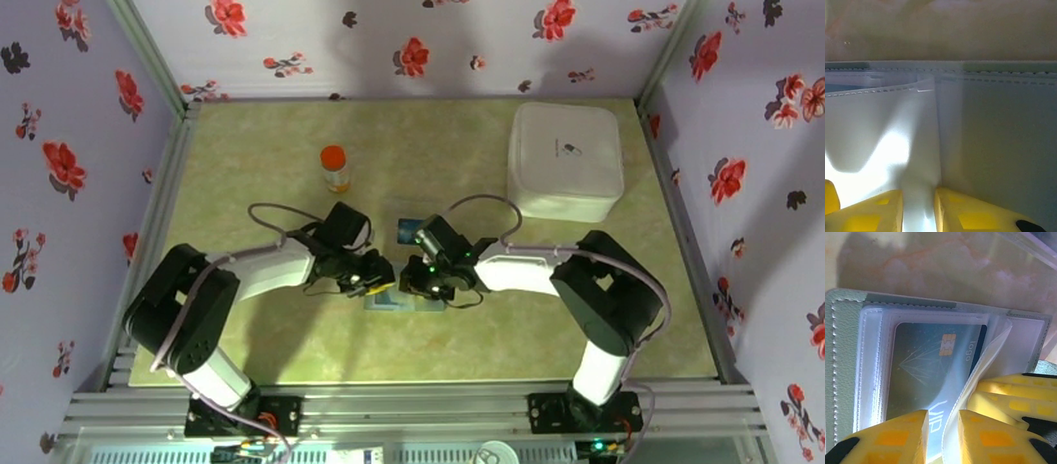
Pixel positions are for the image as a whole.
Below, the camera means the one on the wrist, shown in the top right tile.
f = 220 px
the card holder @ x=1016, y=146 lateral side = right
